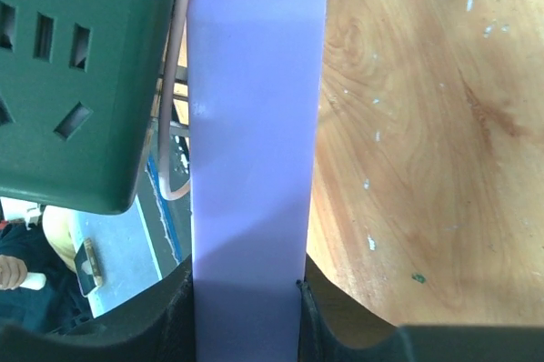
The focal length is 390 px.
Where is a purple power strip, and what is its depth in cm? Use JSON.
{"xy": [256, 28], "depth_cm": 8.4}
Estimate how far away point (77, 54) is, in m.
0.074
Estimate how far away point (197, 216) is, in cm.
9.9
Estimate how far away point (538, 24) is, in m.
0.108
